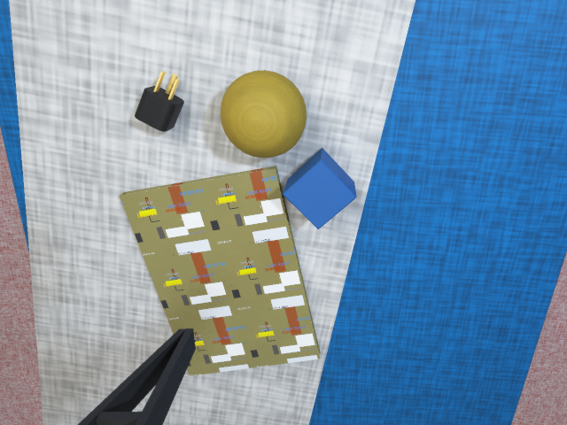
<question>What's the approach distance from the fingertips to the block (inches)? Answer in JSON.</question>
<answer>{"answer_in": 9.9}</answer>
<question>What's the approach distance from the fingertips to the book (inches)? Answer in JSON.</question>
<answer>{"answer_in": 11.6}</answer>
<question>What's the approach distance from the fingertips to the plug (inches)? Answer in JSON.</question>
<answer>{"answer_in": 10.5}</answer>
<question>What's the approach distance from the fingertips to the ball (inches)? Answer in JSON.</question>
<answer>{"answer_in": 8.9}</answer>
